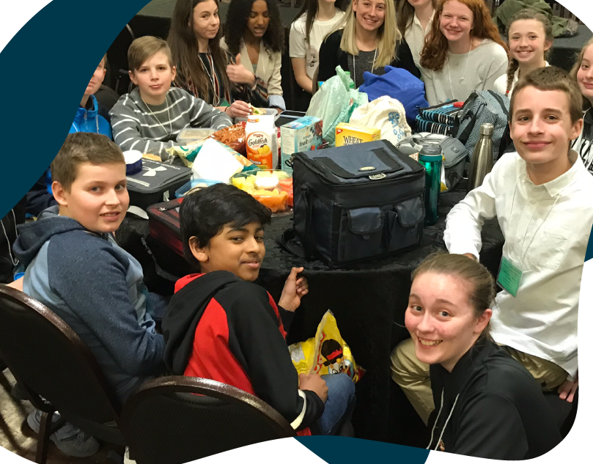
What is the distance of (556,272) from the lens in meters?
1.92

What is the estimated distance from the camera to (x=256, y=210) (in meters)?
1.86

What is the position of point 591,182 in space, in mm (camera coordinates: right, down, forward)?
(794, -134, 1900)

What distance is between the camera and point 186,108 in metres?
2.68

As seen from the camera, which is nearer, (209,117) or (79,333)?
(79,333)

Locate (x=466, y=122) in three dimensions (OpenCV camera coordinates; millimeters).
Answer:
(599, -387, 2485)

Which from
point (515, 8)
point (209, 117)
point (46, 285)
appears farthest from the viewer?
point (209, 117)

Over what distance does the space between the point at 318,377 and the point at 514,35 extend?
1.25 m

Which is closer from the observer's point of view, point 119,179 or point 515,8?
point 119,179

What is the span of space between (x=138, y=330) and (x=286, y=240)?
532mm

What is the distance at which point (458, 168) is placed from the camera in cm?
238

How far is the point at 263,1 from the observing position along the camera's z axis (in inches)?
109

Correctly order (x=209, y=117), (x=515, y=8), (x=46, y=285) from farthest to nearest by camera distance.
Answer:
1. (x=209, y=117)
2. (x=515, y=8)
3. (x=46, y=285)

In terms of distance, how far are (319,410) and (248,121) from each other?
1.11 m

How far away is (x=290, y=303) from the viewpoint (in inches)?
80.0

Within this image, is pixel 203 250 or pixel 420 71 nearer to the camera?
pixel 203 250

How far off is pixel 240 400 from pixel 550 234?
37.3 inches

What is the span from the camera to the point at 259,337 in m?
1.73

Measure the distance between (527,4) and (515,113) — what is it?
572mm

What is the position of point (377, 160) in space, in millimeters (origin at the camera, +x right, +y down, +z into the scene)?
(232, -207, 2038)

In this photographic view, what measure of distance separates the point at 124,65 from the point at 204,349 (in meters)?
1.25

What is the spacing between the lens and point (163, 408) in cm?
173

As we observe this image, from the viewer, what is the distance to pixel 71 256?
1810 mm
